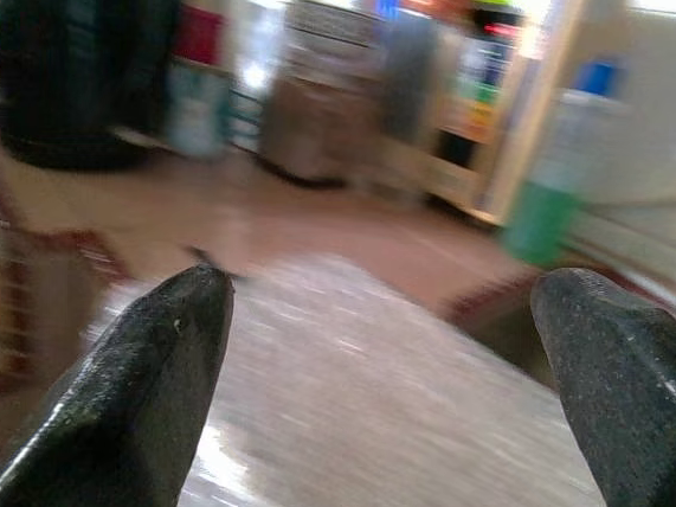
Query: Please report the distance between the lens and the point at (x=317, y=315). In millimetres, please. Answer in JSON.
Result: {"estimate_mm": 285}
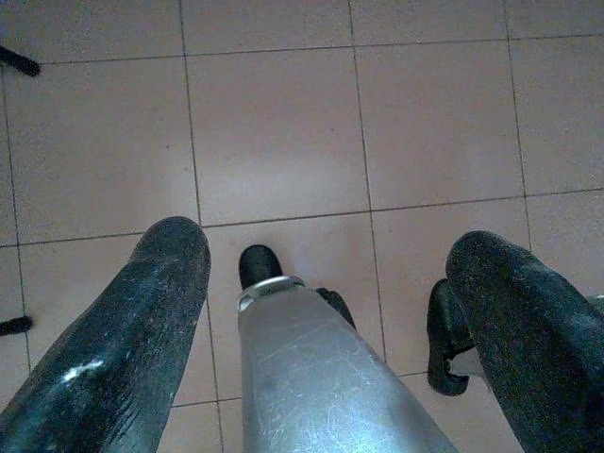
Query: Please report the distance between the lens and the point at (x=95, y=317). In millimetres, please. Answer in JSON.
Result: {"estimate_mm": 60}
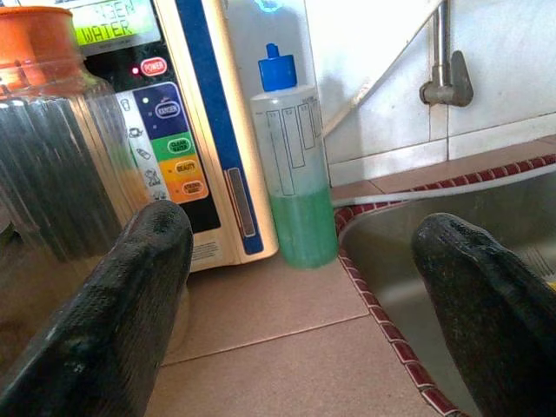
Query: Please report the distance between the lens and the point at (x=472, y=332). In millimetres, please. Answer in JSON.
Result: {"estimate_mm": 74}
